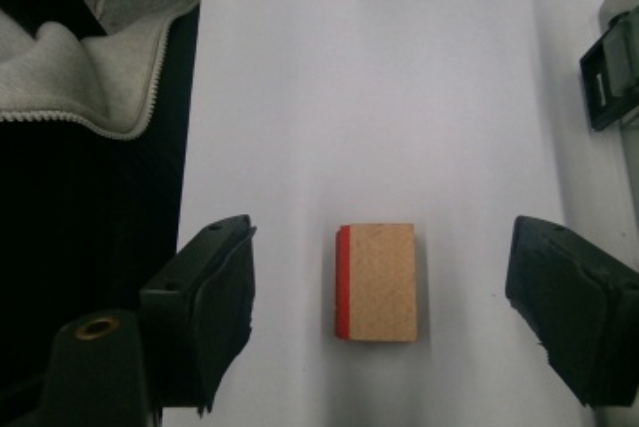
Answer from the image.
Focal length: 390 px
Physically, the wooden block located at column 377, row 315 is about 35 millimetres in length.
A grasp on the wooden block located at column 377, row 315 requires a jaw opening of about 24 millimetres.
